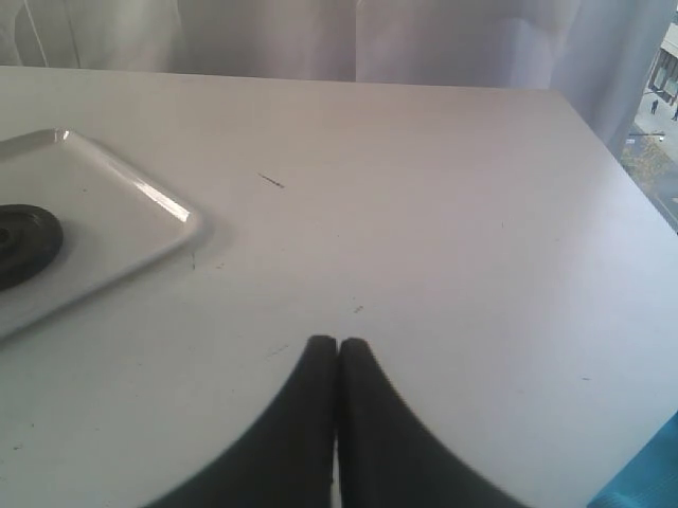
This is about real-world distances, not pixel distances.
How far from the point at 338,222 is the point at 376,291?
0.085 metres

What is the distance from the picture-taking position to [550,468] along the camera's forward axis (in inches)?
10.11

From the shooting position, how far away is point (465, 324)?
33.4 centimetres

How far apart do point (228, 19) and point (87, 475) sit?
23.73 inches

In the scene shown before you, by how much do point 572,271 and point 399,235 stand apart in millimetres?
126

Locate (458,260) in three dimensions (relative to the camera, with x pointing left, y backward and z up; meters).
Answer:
(-0.089, -0.384, -0.020)

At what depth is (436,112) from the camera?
599 mm

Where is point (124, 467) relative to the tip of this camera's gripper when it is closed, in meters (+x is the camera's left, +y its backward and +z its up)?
(0.103, -0.137, -0.082)

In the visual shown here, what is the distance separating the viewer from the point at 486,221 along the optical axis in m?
0.425

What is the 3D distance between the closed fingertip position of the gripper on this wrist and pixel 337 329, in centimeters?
21.1

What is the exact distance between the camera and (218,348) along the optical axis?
0.316 metres

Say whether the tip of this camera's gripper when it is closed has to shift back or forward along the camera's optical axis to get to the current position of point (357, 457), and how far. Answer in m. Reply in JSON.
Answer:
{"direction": "back", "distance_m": 0.049}

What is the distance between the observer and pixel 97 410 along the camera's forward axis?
0.928ft

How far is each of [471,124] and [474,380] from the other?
349mm

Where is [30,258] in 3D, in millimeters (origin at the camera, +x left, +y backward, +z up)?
(208, -357, -17)

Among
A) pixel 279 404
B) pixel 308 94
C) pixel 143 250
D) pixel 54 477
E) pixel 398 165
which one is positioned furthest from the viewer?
pixel 308 94

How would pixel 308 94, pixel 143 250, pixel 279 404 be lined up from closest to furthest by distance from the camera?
pixel 279 404, pixel 143 250, pixel 308 94

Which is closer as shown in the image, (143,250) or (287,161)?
(143,250)

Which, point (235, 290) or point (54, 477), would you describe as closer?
point (54, 477)

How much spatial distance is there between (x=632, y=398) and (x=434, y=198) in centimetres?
21.7

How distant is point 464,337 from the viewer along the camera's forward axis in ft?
1.065

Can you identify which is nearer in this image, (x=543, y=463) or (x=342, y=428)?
(x=342, y=428)

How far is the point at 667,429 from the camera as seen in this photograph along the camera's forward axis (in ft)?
0.894

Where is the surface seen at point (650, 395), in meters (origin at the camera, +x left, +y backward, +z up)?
(-0.173, -0.292, -0.090)

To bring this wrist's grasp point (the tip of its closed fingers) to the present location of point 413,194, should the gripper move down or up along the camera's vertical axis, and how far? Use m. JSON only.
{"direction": "up", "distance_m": 0.066}

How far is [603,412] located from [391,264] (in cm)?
16.0

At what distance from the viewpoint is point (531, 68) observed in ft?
2.293
